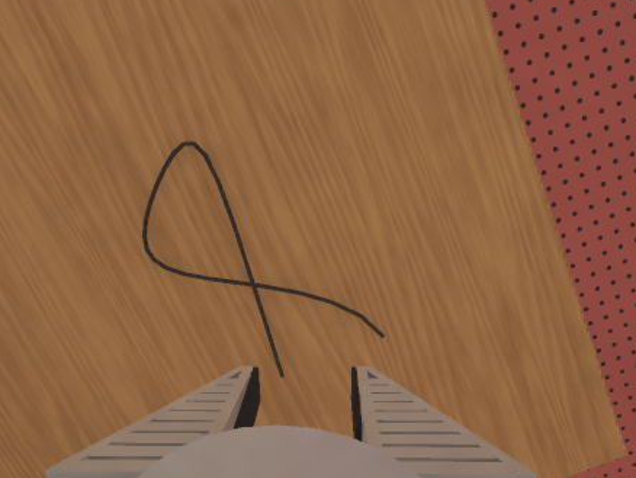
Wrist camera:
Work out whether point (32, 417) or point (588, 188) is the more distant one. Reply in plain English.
point (588, 188)
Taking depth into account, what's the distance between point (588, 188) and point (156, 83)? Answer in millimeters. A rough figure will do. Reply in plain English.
About 1250 mm, straight-line.
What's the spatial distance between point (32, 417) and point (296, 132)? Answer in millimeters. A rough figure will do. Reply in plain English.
It's about 297 mm.
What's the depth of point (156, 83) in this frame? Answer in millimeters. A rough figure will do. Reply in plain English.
Approximately 276 mm.
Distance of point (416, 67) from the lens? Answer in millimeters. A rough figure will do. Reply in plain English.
Roughly 276 mm.
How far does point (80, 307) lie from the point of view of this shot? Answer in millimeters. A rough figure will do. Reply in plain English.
306 mm from the camera.
